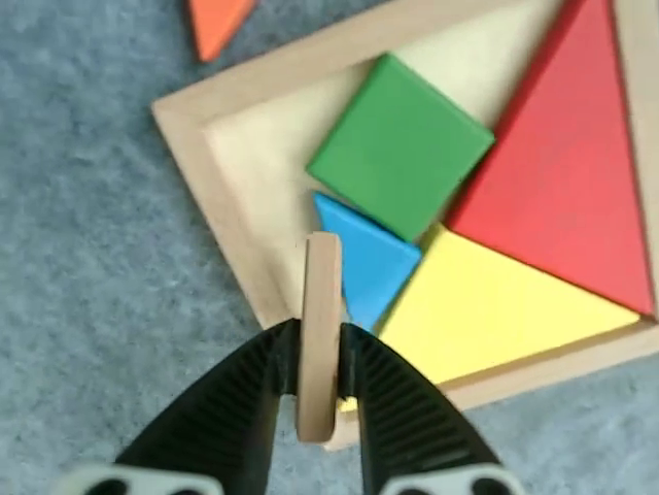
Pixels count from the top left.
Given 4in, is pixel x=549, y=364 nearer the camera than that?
No
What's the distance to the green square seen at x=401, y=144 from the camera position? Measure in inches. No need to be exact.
Around 5in
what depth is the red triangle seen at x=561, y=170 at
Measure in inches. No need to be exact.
Around 5in
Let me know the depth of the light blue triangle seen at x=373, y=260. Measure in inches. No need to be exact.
Around 5in
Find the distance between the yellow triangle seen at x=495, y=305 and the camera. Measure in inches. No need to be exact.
Around 5in
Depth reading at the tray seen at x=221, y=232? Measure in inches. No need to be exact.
Around 5in
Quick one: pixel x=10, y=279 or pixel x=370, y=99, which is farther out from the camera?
Pixel x=10, y=279
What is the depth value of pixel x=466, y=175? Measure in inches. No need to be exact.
Around 5in
